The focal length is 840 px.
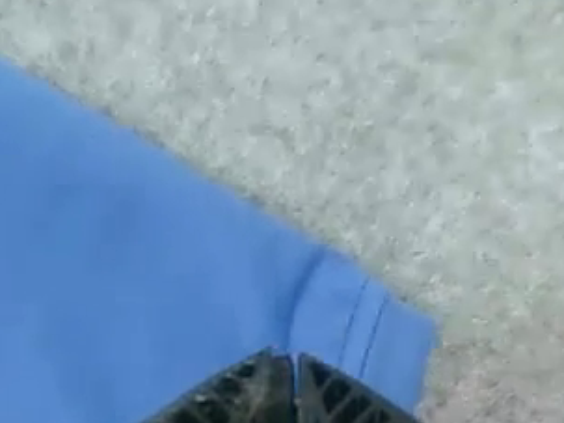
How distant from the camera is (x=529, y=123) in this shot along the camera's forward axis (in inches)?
10.55

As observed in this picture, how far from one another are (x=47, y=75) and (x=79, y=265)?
5.2 cm

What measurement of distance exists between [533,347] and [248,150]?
11.0cm

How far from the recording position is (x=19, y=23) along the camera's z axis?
236 mm

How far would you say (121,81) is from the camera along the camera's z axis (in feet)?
0.792

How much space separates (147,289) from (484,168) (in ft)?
0.362

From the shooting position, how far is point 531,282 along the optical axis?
0.871 ft

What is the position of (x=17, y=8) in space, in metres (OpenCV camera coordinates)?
(-0.070, -0.054, 0.236)

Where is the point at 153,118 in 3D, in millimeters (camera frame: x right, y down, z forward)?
(-36, -26, 243)

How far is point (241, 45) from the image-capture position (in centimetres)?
24.9

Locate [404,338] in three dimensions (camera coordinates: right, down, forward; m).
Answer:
(0.037, 0.038, 0.248)

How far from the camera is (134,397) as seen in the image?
0.780 ft

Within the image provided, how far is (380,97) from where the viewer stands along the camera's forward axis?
258 mm

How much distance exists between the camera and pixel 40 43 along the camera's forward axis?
0.779 ft

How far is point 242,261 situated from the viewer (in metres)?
0.246

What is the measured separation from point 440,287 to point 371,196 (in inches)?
1.42

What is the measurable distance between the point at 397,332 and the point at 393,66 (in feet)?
0.266

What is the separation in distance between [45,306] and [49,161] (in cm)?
3.9
